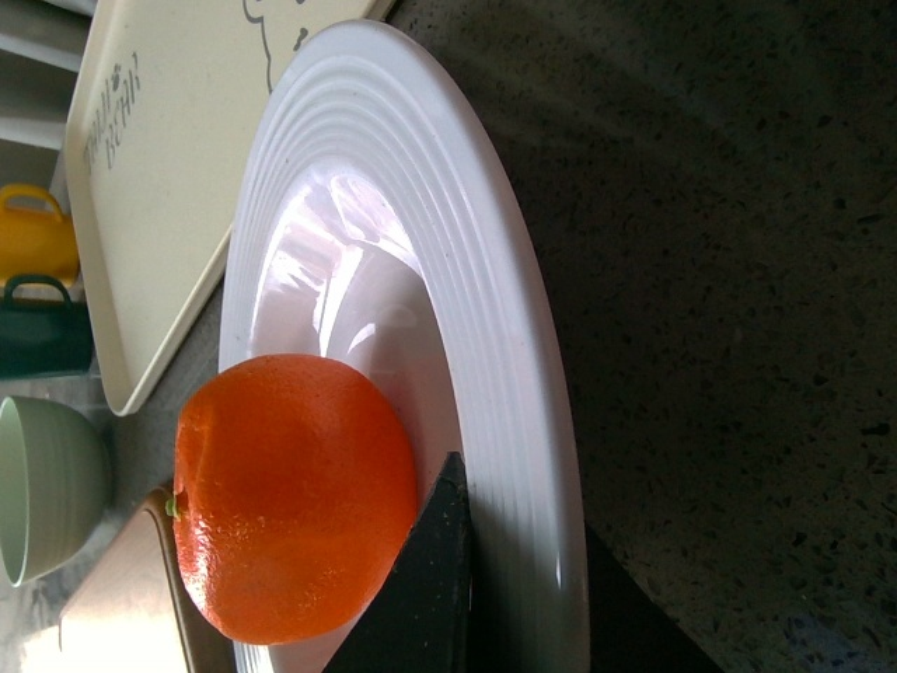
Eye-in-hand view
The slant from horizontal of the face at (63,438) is 80°.
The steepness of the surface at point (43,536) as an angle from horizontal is 78°.
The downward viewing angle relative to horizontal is 48°.
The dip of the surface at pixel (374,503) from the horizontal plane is 77°.
